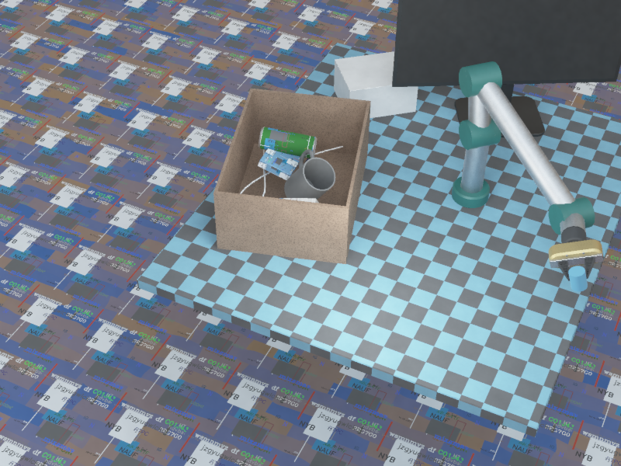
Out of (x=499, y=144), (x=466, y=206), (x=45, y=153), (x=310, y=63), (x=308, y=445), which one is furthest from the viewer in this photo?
(x=310, y=63)

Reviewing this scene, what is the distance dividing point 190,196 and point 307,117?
112.1 cm

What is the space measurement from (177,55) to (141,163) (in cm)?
69.9

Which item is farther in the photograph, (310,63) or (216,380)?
(310,63)

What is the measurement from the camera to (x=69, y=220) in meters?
3.521

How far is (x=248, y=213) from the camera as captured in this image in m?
2.302

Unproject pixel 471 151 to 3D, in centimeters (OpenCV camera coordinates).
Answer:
(37.5, -19.1, 241.0)

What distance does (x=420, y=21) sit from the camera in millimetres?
2542

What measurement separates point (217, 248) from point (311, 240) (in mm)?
227

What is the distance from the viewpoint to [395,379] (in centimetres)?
213.3

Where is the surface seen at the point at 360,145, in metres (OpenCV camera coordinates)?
(0.116, -0.203, 2.403)

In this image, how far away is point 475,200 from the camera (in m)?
2.483

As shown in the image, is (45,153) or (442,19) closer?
(442,19)

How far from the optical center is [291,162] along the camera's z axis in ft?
8.041

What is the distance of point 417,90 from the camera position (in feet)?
8.977

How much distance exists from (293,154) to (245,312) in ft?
1.410

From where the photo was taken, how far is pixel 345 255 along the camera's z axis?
2.340 m

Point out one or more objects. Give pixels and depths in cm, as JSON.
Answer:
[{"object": "monitor", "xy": [508, 41], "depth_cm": 259.7}]
